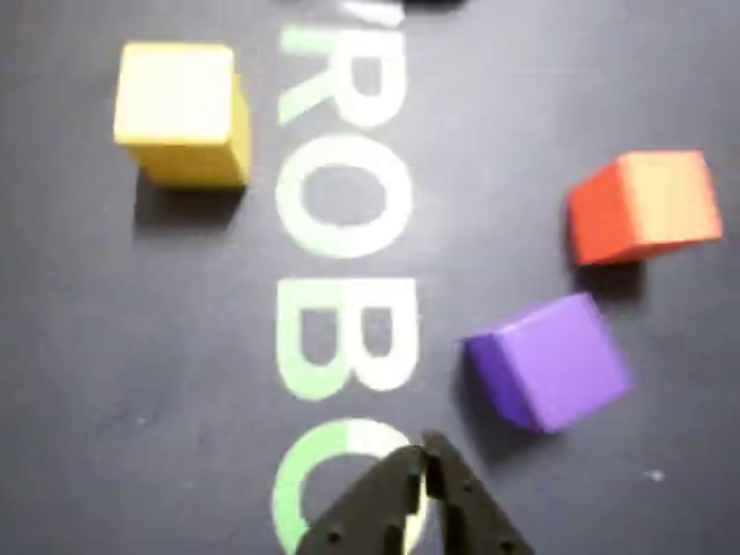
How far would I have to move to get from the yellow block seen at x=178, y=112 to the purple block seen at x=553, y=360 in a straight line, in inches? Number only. 4
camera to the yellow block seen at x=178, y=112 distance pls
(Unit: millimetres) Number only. 86
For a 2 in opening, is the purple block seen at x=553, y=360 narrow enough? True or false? True.
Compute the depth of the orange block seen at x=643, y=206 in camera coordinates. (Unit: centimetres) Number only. 11
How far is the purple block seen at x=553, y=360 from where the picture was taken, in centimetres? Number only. 10
